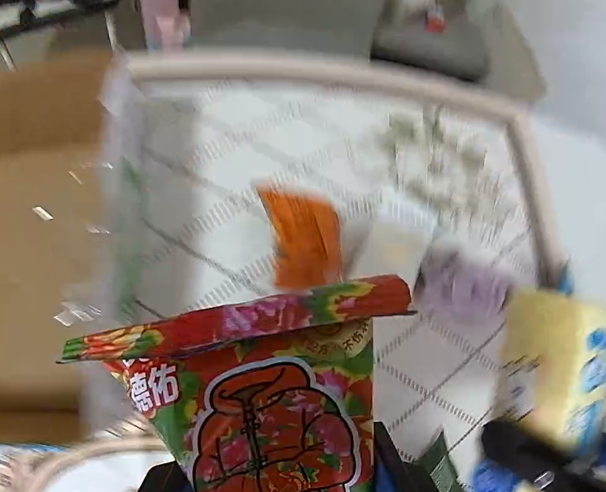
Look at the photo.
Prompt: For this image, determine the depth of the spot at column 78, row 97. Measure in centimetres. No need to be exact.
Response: Around 23 centimetres.

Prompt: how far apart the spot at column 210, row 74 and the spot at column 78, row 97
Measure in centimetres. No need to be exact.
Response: Around 14 centimetres.

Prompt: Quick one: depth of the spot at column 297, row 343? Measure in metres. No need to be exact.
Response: Around 0.09 metres.

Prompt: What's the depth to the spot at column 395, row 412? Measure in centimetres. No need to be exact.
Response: Around 27 centimetres.

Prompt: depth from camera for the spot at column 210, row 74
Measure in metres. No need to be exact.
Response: Around 0.33 metres.

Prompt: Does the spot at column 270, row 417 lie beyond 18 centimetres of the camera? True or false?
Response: False.

